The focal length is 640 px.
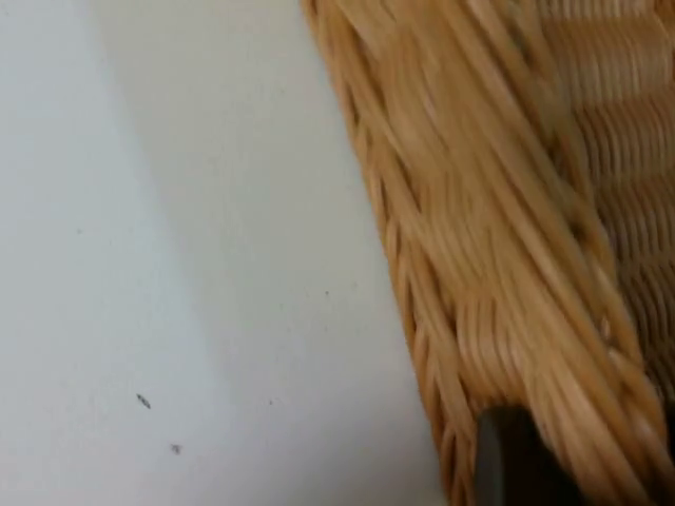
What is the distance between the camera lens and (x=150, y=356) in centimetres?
12.9

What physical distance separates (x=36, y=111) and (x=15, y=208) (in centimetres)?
2.1

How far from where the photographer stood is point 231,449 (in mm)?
132

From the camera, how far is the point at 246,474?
0.437 ft

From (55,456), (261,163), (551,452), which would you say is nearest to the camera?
(551,452)

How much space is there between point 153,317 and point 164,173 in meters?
0.031

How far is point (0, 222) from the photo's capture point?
12.2 cm

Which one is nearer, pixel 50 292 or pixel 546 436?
pixel 546 436

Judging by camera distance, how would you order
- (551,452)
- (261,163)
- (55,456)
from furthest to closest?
1. (261,163)
2. (55,456)
3. (551,452)

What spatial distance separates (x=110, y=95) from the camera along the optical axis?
13.7 centimetres

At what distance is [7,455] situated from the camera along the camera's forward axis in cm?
11.5

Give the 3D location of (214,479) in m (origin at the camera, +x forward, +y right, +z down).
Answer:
(0.130, -0.025, 0.043)

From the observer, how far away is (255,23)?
15.5 centimetres

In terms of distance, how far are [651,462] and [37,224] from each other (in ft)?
0.372

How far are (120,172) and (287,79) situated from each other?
47 mm

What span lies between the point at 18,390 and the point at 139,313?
2.5 centimetres

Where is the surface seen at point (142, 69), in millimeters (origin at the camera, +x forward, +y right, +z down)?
(140, -43, -42)

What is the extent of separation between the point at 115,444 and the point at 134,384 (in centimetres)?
1.1

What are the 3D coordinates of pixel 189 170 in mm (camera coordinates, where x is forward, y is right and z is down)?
(140, -33, -20)

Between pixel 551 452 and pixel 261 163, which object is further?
pixel 261 163

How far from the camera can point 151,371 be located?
0.128 metres

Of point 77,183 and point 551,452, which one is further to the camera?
point 77,183

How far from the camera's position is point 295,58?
0.158 m
